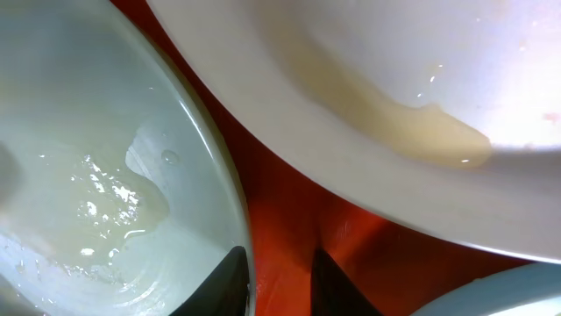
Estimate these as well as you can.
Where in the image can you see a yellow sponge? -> No yellow sponge in this image.
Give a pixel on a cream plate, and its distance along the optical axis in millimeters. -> (394, 70), 72 mm
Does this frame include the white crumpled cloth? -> No.
